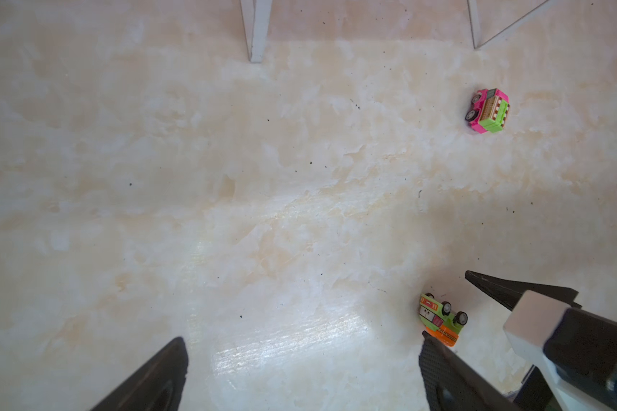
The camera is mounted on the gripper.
How big is the sideways gap from the hand to the pink vehicle seen at (x=486, y=117), and which way, in millimetres? A rough figure will do. Right by 209mm.
How far ahead of the fingertips is the pink vehicle seen at (x=486, y=117), measured along the gripper's pointing direction, in millimetres? A rough figure will do. 224mm.
Robot, how far up or down in your own frame do you need to shift to line up with the pink vehicle seen at (x=486, y=117), in millimetres? A rough figure will do. Up by 53mm.
